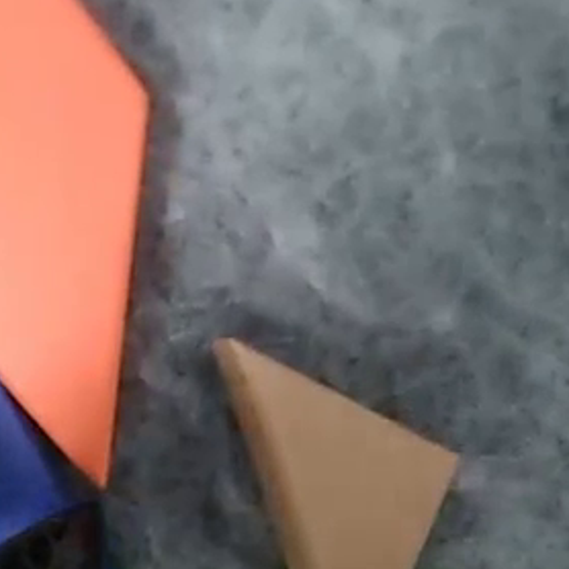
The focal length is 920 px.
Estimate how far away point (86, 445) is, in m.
0.114
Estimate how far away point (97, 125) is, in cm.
10.3
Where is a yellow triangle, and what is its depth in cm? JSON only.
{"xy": [353, 484], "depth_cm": 11.7}
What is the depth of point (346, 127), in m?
0.111
